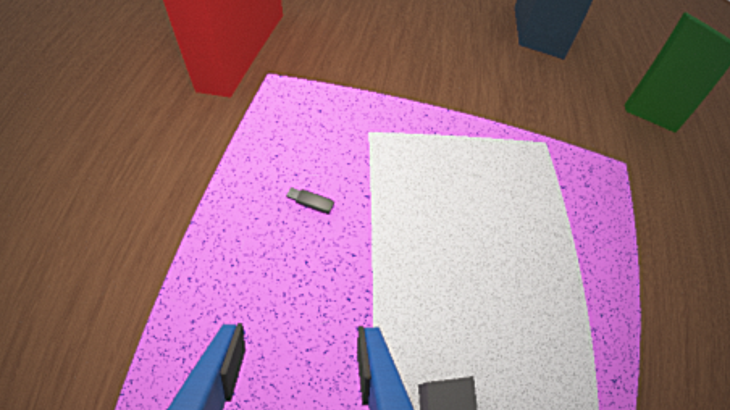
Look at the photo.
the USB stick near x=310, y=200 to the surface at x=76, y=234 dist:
4 feet
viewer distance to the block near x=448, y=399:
1 foot
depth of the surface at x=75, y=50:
5 feet
